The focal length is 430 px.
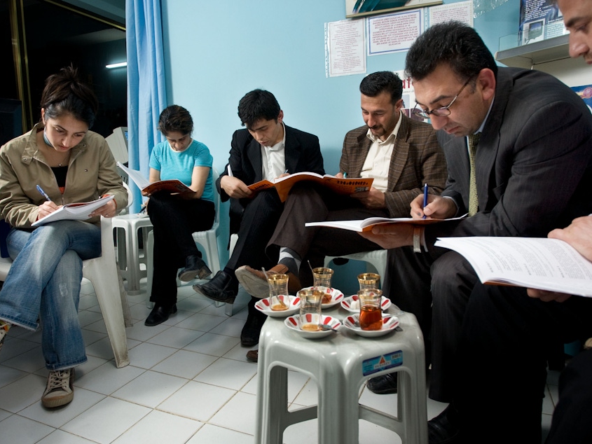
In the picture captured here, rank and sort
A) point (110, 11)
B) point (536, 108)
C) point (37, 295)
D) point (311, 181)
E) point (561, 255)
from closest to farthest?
1. point (561, 255)
2. point (536, 108)
3. point (37, 295)
4. point (311, 181)
5. point (110, 11)

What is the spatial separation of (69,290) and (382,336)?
117cm

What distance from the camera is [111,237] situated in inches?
69.0

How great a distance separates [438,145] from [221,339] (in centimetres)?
131

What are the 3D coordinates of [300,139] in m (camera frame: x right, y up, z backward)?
(0.02, 0.43, -2.24)

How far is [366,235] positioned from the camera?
1214 mm

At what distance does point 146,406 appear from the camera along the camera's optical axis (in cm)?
142

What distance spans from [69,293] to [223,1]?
2.00 meters

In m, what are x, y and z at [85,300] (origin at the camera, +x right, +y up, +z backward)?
(-1.27, -0.48, -2.57)

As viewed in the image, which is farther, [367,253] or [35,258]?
[367,253]

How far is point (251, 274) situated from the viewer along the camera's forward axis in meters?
1.51

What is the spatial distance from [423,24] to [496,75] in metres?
1.15

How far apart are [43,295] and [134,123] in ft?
5.81

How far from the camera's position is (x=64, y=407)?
4.66ft

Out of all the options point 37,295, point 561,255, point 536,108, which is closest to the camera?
point 561,255

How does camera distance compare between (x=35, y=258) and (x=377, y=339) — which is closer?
(x=377, y=339)

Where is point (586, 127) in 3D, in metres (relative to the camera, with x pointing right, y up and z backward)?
(0.72, 0.23, -1.06)

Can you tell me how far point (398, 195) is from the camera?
1.80 metres

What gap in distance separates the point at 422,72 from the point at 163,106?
211 centimetres

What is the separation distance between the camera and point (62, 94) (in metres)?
1.66

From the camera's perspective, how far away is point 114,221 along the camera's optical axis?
2.50 m

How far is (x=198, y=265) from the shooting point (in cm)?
205

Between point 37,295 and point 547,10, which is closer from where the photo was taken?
point 37,295
